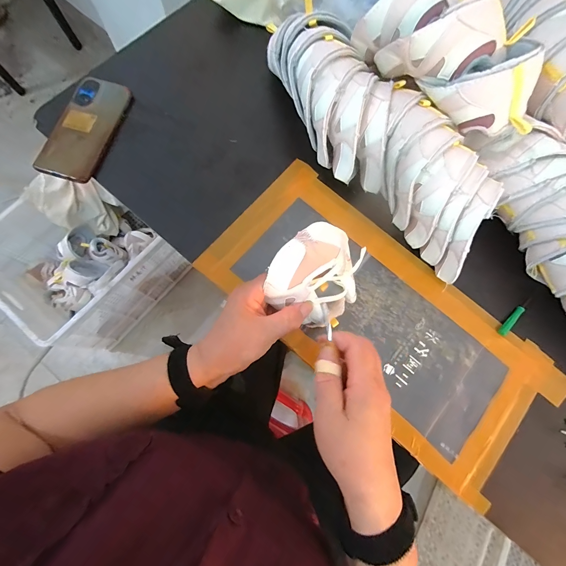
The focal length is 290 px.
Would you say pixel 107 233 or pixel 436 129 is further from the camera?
pixel 107 233

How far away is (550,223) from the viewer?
344mm

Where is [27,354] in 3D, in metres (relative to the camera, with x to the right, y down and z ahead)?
(-0.938, 0.264, 1.057)

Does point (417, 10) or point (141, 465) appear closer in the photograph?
point (141, 465)

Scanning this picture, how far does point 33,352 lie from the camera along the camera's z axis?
1033 mm

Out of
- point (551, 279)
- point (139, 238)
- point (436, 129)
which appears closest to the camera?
point (436, 129)

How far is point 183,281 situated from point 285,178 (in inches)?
32.15

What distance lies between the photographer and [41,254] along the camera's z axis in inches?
38.94

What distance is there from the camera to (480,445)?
341 millimetres

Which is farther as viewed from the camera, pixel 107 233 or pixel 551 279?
pixel 107 233

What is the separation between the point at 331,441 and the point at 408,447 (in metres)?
0.17

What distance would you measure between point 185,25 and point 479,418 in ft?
2.34

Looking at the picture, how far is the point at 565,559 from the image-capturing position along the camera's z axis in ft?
1.10

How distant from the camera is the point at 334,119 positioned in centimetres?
35.4

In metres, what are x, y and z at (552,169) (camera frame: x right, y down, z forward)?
(0.304, -0.128, 0.325)

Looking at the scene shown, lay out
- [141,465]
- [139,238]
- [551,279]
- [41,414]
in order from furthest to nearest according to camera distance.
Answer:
[139,238] → [551,279] → [41,414] → [141,465]

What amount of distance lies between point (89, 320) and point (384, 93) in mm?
897

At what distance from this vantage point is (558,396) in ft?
1.19

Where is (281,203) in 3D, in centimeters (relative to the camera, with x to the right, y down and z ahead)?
(-0.2, -11.3, 41.0)

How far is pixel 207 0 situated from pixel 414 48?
393 mm

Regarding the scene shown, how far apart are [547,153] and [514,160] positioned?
0.03 m

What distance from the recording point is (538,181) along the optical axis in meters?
0.33

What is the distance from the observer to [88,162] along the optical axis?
0.41 meters
